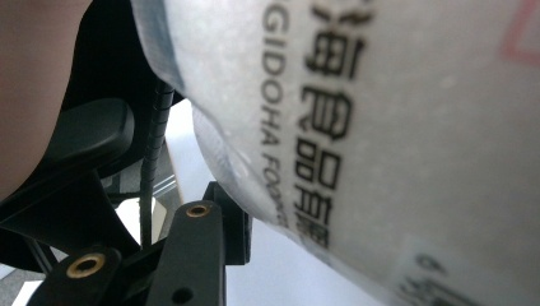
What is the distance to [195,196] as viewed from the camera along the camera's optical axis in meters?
0.270

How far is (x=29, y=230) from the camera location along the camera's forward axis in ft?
0.870

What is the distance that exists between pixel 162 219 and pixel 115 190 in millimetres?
383

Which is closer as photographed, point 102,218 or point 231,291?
point 231,291

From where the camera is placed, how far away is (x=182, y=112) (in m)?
0.370

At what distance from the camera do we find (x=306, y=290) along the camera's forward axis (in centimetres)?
18.3

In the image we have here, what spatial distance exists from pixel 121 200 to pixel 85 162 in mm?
1145

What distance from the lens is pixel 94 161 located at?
220 millimetres

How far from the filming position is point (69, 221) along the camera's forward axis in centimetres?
27.9

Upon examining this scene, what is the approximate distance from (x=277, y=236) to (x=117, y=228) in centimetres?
21.6

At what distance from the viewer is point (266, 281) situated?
0.643 feet

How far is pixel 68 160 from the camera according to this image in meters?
0.215

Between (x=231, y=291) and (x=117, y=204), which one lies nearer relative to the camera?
(x=231, y=291)

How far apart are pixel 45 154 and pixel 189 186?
0.394ft

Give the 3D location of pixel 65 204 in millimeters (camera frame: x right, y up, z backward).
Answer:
(-194, -50, -262)

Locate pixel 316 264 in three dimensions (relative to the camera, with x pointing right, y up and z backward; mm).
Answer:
(33, -77, -191)

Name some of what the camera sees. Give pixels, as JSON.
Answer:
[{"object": "printed bag", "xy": [381, 126]}]
